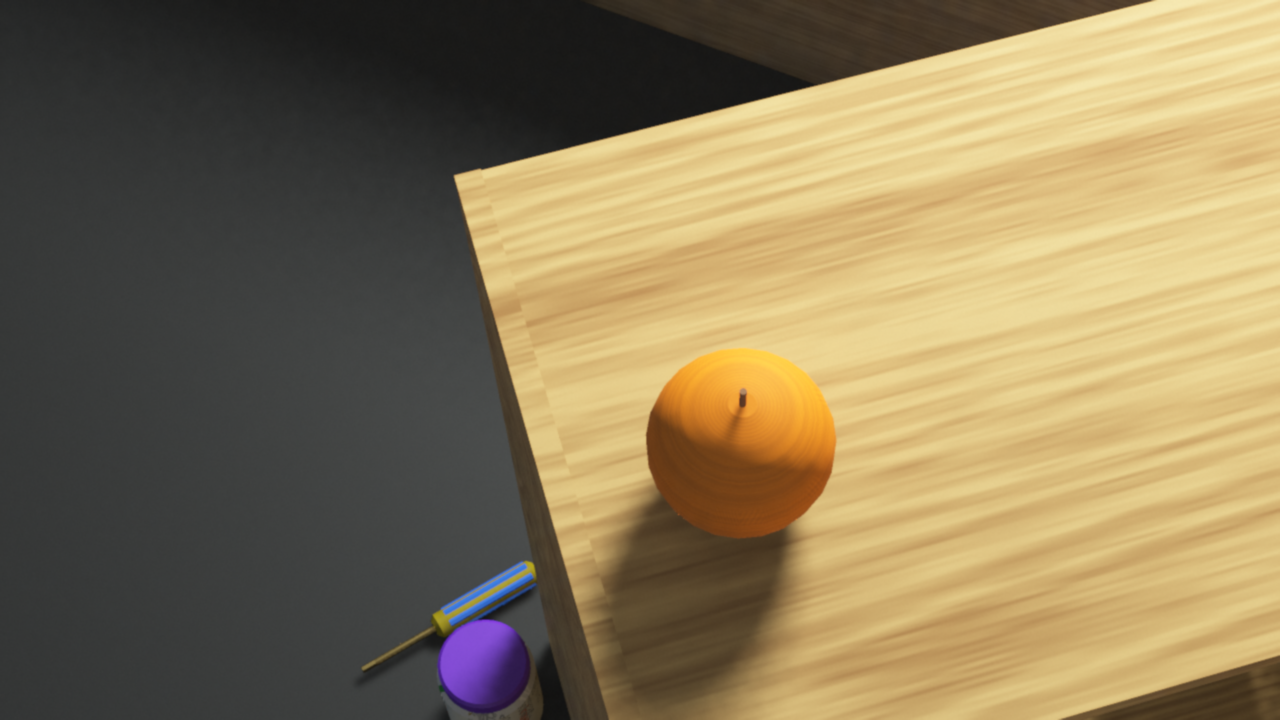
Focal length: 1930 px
1. Measure how far the jar near (x=488, y=674) and the screwdriver near (x=470, y=607) are from each other.
0.11 m
2. Measure how far the spot at pixel (x=399, y=65) and the spot at pixel (x=523, y=707) are from each other.
0.55 m
3. Measure how far the spot at pixel (x=219, y=342) and the spot at pixel (x=997, y=21) are from each other.
0.60 m
4. Measure how far the spot at pixel (x=96, y=623) and the spot at pixel (x=487, y=670) are from each other.
0.30 m
5. Give me the depth of the screwdriver near (x=470, y=607).
1.29 m
6. Checking: how far is the spot at pixel (x=96, y=623) from my camera right now?
1.31 m
7. Depth reading at the spot at pixel (x=997, y=21)?
1.34 m
8. Quick one: the spot at pixel (x=399, y=65) or the spot at pixel (x=523, y=707), which is farther out from the camera?
the spot at pixel (x=399, y=65)
